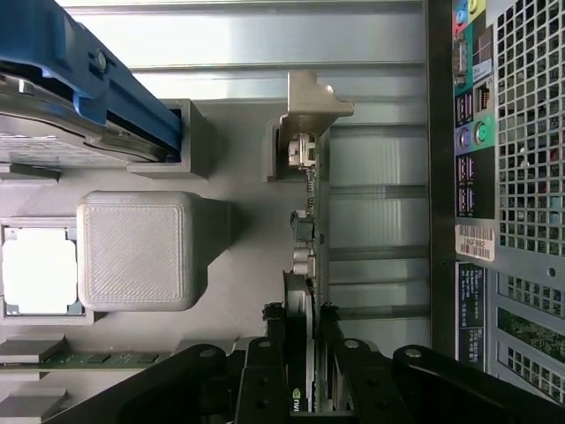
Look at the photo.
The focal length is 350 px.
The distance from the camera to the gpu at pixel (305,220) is 15.0cm.
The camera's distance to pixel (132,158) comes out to 16.4cm.
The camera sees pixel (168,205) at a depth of 8.0cm.
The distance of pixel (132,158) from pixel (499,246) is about 18.3cm.
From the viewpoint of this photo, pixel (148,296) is 8.0cm away.
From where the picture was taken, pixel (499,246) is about 17.0cm away.
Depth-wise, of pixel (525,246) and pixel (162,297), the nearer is pixel (162,297).
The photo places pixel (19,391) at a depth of 21.6cm.
